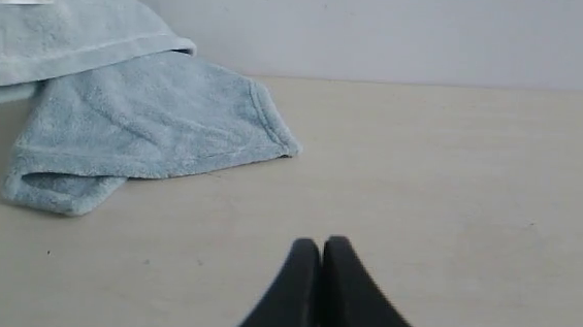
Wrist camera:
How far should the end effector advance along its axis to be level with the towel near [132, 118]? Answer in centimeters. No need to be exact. 36 cm.
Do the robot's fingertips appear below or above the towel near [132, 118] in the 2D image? Below.
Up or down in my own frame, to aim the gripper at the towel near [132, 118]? Down.
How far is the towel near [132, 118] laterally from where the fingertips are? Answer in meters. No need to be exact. Left 0.18 m.
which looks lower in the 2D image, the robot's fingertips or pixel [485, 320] Pixel [485, 320].
